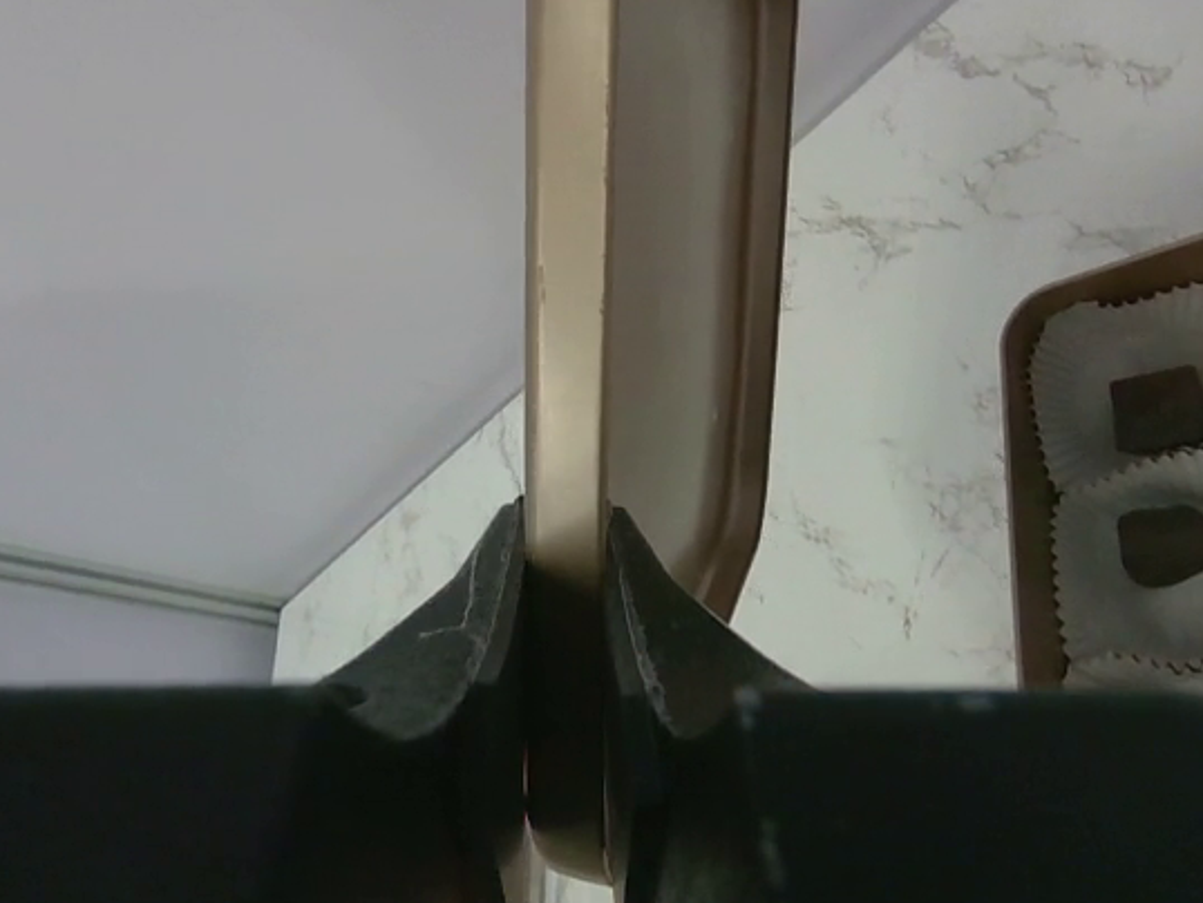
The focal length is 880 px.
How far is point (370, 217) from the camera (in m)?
0.589
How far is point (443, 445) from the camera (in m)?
0.804
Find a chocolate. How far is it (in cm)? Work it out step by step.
Location: (1175, 544)
Edge pixels: (1171, 508), (1180, 579)
Size in the image = √((1180 - 1171)² + (579 - 508)²) = 72 px
True size ≈ 2.4 cm
Distance from the camera = focal length × true size / size in the image = 880 × 2.4 / 72 = 29.3 cm
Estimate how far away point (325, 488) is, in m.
0.866
